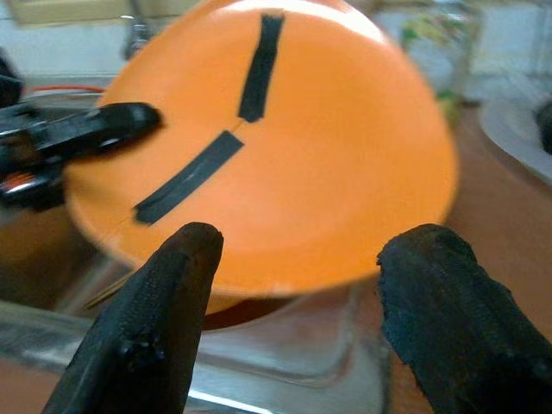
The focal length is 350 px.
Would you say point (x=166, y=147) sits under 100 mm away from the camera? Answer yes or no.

No.

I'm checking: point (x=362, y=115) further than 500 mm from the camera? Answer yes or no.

No.

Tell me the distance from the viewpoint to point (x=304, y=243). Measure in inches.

7.0 in.

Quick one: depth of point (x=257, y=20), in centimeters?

24.6 cm.

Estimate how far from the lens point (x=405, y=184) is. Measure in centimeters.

17.5 cm.

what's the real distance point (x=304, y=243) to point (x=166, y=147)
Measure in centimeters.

11.6 cm.

